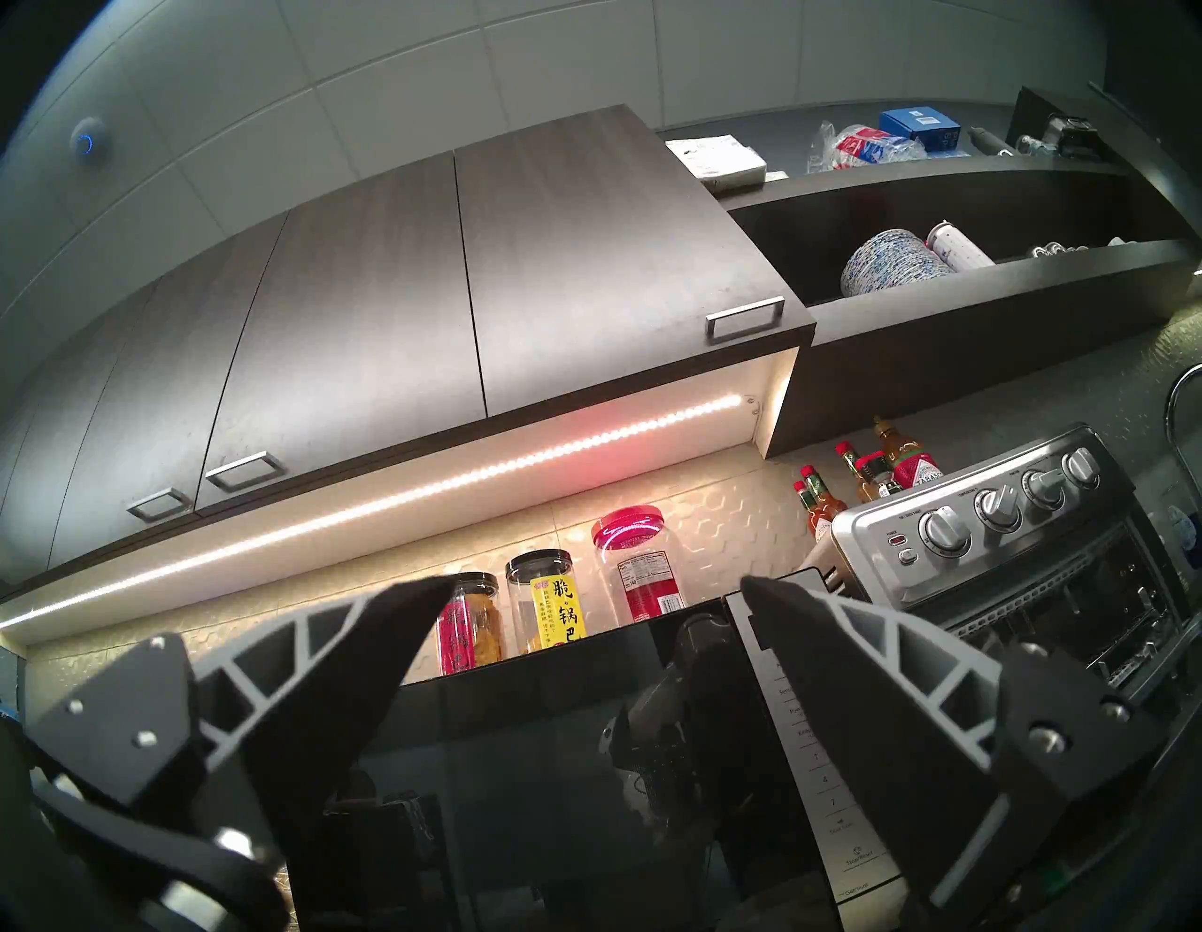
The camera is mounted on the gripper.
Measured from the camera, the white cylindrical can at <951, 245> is seventy-eight centimetres away.
